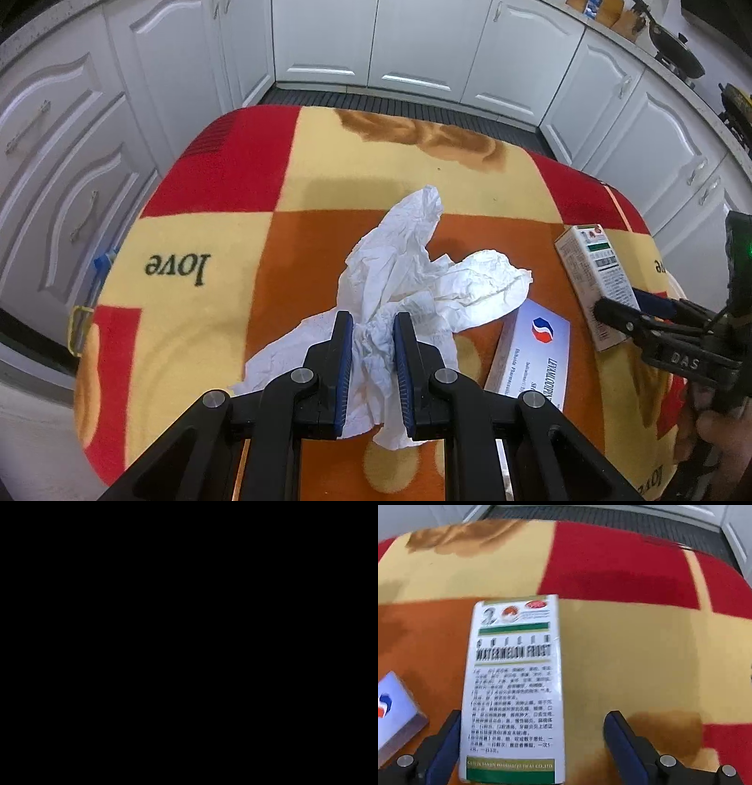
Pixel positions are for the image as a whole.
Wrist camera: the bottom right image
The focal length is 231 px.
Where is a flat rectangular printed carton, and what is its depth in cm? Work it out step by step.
Location: (514, 681)
Edge pixels: (463, 690), (562, 690)
Span in pixels = 562 - 463 = 99 px
Real span: about 5.0 cm
Depth = focal length * real span / span in pixels = 231 * 5.0 / 99 = 11.7 cm
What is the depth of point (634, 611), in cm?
14.6
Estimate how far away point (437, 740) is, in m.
0.088
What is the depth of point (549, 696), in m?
0.107
